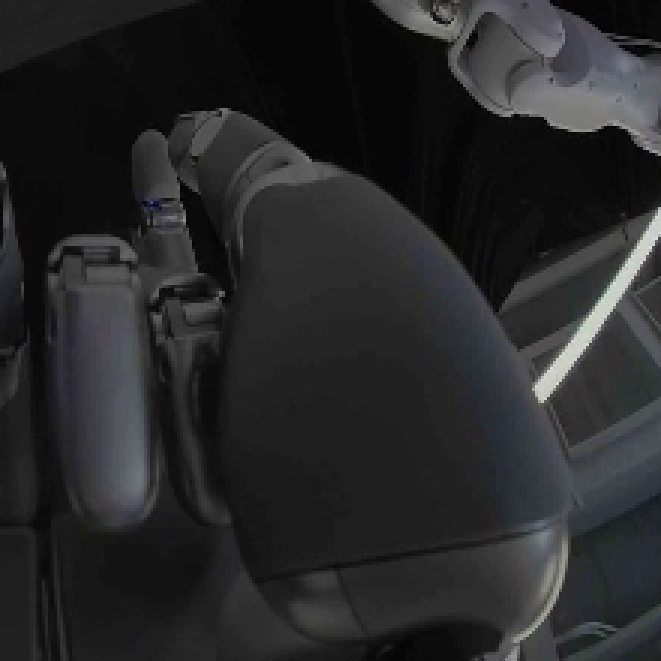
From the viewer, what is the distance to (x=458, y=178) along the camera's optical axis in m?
1.22

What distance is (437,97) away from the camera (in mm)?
1017

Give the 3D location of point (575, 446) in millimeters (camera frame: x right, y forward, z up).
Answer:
(1767, 2683, -723)

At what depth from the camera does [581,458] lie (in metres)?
2.67

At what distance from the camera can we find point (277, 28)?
795 mm

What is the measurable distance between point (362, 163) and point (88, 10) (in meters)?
0.83

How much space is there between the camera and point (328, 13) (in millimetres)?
800

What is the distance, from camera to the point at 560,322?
9.677ft

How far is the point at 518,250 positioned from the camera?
1669mm

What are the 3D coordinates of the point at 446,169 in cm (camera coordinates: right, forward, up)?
(36.8, 119.4, 38.5)

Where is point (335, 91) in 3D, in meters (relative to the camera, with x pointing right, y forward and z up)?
(0.021, 0.897, 0.455)

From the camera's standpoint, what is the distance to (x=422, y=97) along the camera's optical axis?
0.97 metres

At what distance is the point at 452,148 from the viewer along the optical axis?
3.834 ft
